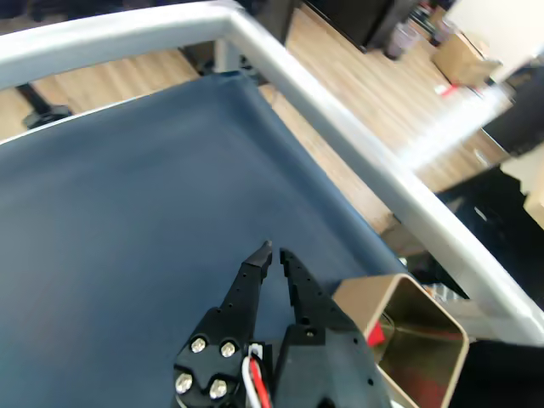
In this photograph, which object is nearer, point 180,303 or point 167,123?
point 180,303

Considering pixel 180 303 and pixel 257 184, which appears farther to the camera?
pixel 257 184

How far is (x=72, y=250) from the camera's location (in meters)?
0.182

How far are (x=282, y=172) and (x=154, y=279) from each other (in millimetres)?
183

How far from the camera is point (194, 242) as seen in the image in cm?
20.9

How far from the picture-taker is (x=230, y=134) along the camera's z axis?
276 mm

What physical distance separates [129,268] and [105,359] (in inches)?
2.66

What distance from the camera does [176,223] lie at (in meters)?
0.213

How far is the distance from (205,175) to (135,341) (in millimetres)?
165

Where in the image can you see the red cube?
[374,334]

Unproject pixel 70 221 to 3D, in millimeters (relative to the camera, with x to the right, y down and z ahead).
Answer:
(-179, 16, 191)

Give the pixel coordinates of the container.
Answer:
(441,315)

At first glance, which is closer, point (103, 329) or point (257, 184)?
point (103, 329)

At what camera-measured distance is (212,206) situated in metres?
0.229

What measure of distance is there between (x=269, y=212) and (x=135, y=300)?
0.151 m

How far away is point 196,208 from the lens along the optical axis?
0.224 m

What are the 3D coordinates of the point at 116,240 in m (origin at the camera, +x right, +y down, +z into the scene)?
(-0.138, 0.034, 0.194)

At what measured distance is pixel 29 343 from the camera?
0.493 feet

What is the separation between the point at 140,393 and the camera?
6.12 inches
